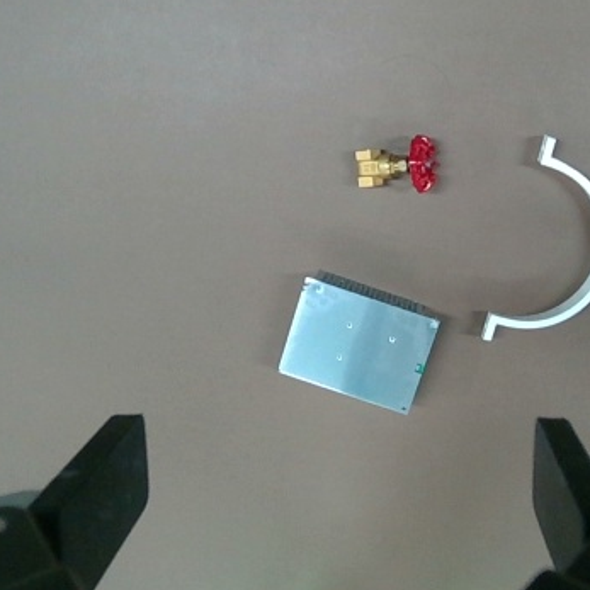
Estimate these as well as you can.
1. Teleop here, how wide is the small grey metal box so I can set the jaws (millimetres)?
128 millimeters
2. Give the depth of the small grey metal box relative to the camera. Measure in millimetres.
613 millimeters
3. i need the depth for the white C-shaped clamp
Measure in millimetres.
605 millimeters
